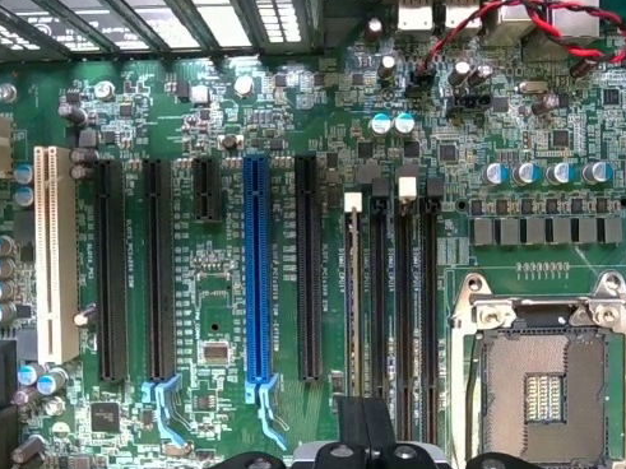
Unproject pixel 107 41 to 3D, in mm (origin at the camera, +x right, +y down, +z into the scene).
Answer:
(-79, -75, 193)

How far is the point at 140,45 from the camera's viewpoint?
19.7cm

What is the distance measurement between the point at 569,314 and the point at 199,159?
0.533 feet

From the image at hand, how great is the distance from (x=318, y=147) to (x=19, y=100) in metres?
0.13

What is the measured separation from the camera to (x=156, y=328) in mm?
204

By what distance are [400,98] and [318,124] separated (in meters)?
0.04

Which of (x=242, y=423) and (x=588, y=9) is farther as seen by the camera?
(x=242, y=423)

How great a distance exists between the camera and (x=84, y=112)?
21.0cm

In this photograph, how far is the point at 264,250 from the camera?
7.81 inches

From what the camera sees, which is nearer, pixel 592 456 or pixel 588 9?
pixel 588 9

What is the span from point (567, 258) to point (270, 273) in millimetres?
122

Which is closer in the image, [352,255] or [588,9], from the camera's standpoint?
[588,9]

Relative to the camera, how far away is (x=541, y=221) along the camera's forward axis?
0.647ft

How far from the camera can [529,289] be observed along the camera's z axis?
20.4 cm

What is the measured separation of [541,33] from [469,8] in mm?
28

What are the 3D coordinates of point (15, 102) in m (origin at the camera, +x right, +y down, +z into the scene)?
(-0.125, -0.056, 0.211)

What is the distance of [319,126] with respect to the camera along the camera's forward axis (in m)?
0.21

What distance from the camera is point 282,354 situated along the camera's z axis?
21.0 cm

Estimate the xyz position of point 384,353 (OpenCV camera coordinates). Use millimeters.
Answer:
(29, 49, 206)

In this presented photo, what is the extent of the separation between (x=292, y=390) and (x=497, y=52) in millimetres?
163

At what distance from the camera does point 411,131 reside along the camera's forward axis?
0.649ft
